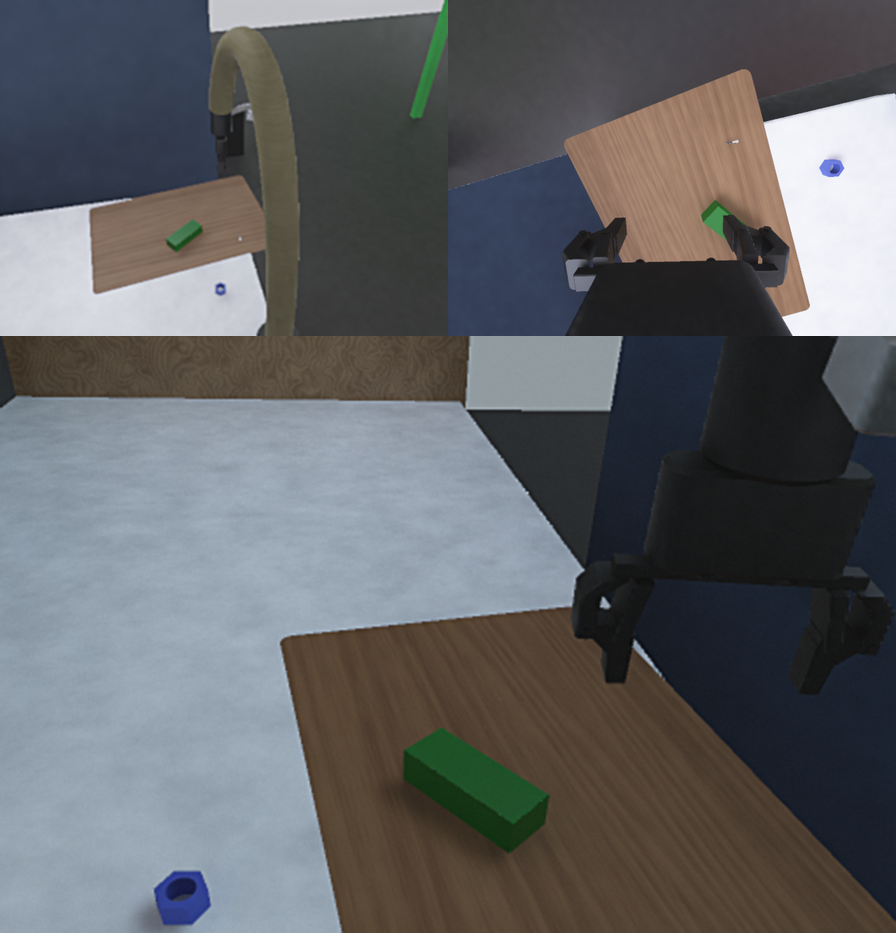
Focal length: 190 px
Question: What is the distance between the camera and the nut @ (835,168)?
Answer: Around 30.6 centimetres

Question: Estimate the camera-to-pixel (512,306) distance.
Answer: Around 44.0 centimetres

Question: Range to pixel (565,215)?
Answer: Around 68.9 centimetres

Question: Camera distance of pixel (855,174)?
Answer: Around 31.3 centimetres

